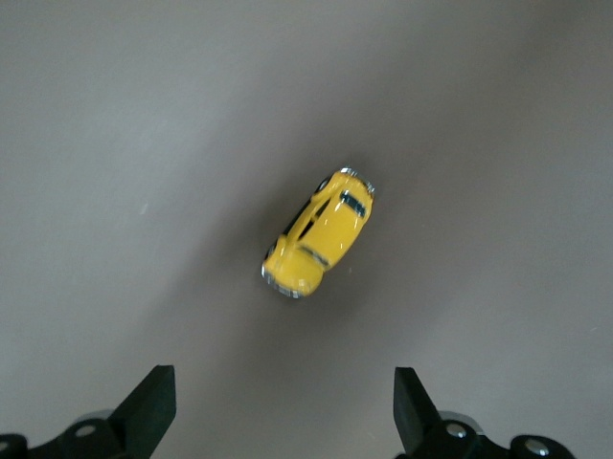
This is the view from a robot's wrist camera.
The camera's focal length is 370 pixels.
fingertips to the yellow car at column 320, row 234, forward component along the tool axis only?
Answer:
The yellow car at column 320, row 234: 12.2 cm.
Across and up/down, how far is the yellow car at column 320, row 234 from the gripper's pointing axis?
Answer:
It's 1.8 cm to the right and 5.1 cm up.
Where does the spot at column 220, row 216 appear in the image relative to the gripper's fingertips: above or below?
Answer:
In the image, the spot at column 220, row 216 is above the gripper's fingertips.
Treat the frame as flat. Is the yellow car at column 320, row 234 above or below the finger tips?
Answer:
In the frame, the yellow car at column 320, row 234 is above the finger tips.
